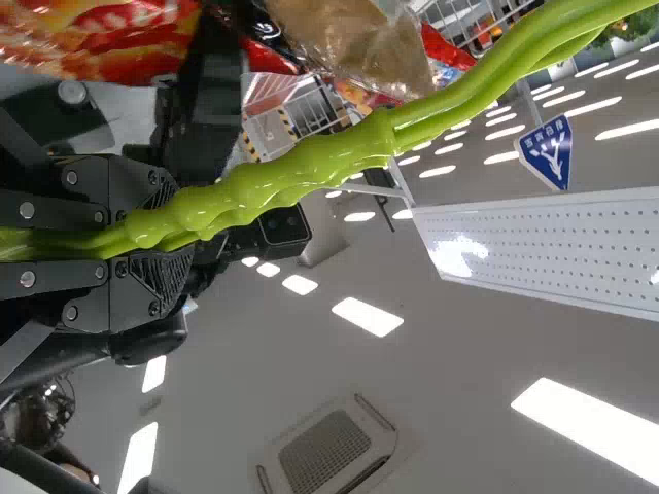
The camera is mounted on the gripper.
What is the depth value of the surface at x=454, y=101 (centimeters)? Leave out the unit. 11.4
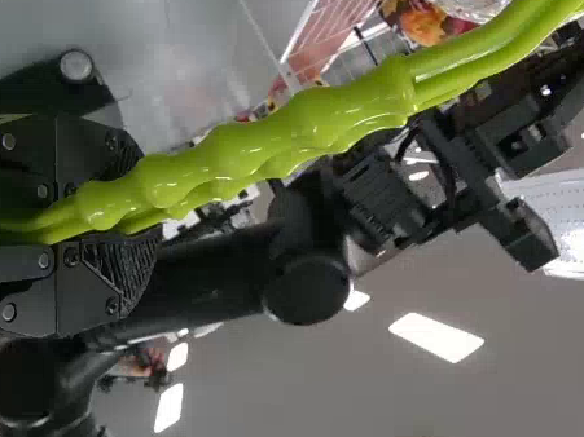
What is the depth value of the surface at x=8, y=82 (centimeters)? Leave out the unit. 267.5
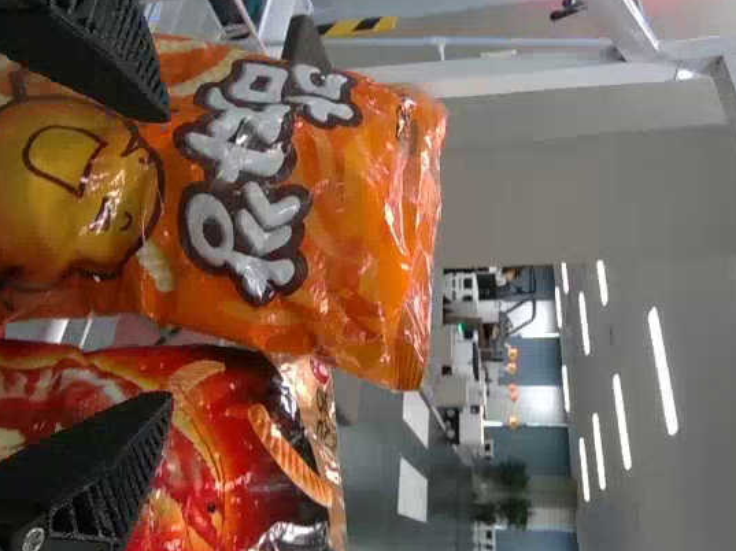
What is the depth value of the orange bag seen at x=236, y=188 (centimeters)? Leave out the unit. 20.3
